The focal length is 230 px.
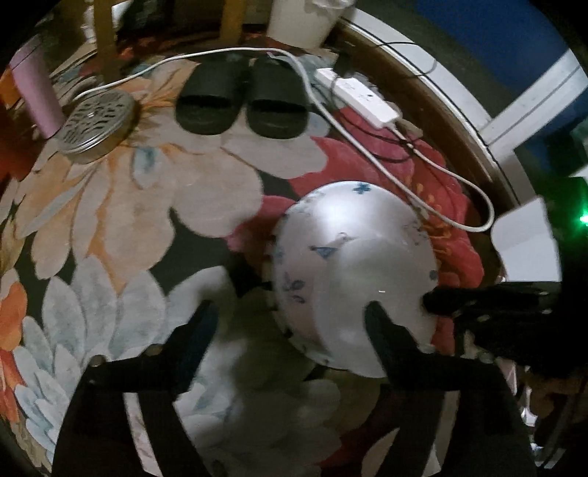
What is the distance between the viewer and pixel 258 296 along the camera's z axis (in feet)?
0.732

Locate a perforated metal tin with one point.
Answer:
(97,120)

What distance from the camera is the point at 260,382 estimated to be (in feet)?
0.639

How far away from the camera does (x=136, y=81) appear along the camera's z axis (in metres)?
0.265

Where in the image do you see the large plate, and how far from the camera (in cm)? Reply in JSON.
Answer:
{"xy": [331, 220], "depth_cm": 23.5}

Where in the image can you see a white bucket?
[304, 18]

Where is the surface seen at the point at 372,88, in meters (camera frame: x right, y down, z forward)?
(0.196, -0.386, 0.436)

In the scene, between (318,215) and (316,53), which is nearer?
(318,215)

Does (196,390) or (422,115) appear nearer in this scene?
(196,390)

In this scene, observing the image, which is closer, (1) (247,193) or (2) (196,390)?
(2) (196,390)

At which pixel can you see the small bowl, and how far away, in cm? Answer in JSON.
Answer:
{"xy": [386, 271], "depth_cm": 17.3}

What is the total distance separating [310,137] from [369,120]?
0.473 feet

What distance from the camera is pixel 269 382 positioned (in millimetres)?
197

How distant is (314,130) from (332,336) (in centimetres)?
29.8

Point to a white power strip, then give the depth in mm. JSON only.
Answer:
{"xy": [359, 95], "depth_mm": 358}

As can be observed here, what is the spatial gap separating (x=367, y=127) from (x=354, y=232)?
25.2 cm

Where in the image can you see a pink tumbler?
(37,95)

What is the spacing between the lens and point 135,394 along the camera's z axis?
0.495ft

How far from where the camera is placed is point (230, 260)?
0.227 meters

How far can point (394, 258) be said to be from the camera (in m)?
0.175

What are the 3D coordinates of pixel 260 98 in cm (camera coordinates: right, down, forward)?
(-4.5, -20.1, 26.1)

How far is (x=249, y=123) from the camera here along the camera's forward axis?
281mm

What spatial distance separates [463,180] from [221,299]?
43.3 centimetres
